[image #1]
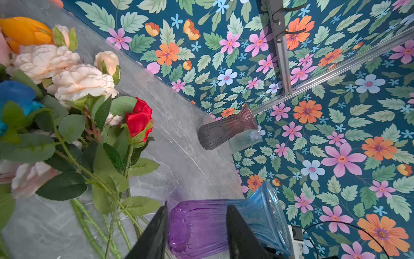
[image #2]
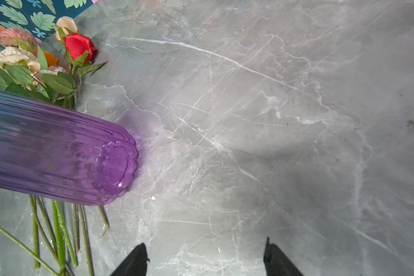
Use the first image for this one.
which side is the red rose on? left
